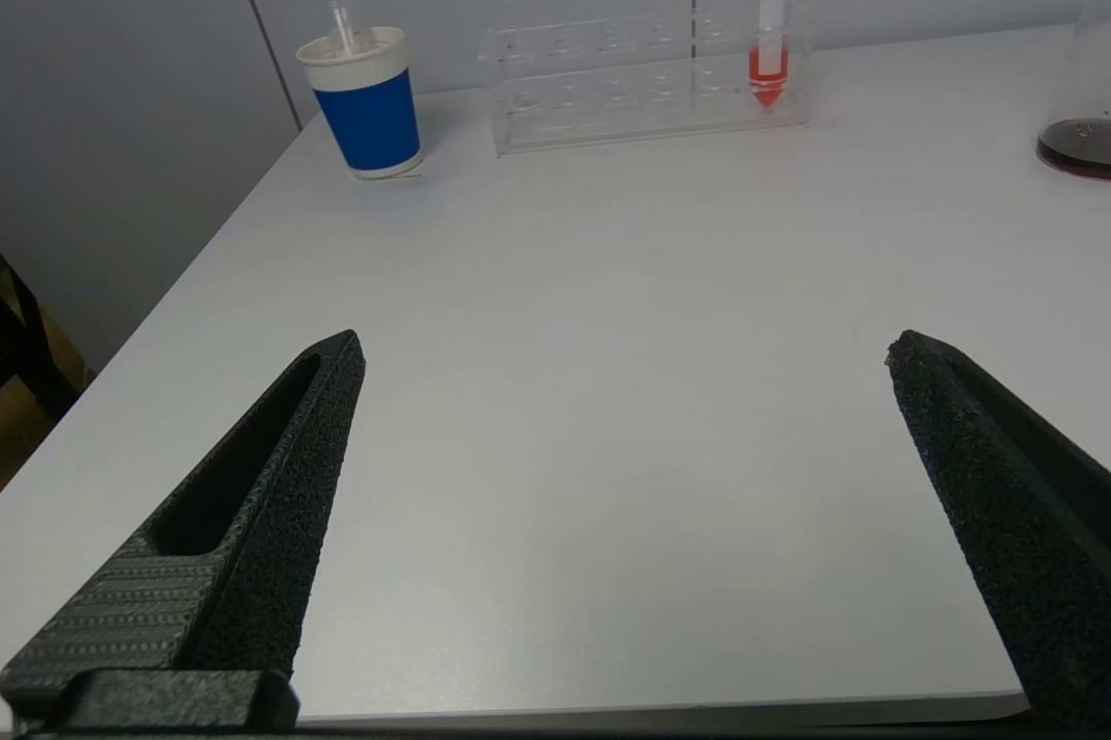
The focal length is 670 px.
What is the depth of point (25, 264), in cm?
83.4
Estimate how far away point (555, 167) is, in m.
0.505
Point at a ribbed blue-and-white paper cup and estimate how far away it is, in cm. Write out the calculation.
Pixel: (360, 84)
Edges: (353, 55), (378, 178)
Size in the image = sqrt((378 - 353)**2 + (178 - 55)**2) = 126 px
Real size ~ 9.0 cm
Distance = focal length * real size / size in the image = 670 * 9.0 / 126 = 47.9 cm
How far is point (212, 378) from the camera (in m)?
0.354
